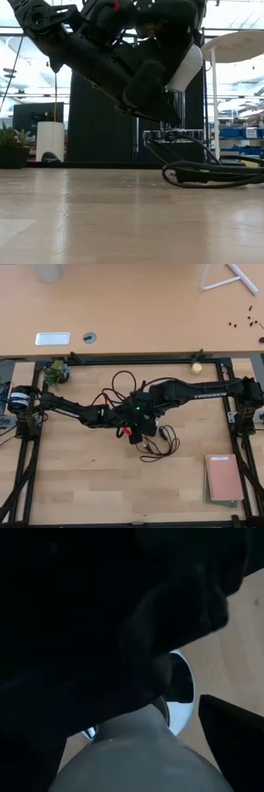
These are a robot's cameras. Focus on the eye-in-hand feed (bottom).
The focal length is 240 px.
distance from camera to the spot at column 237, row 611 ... 26 centimetres
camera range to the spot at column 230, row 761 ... 9 centimetres
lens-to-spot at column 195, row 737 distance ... 26 centimetres
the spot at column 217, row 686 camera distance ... 26 centimetres
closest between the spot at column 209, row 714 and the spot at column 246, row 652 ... the spot at column 209, row 714
